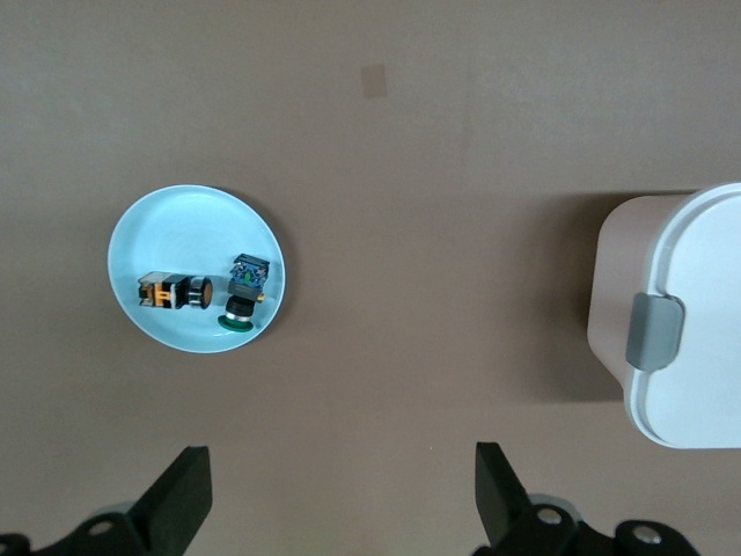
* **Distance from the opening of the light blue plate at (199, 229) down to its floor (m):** 0.017
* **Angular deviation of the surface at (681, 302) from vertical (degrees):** 86
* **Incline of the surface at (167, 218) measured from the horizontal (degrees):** 4
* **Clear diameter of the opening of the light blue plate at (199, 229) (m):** 0.175
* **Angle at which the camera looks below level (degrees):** 74
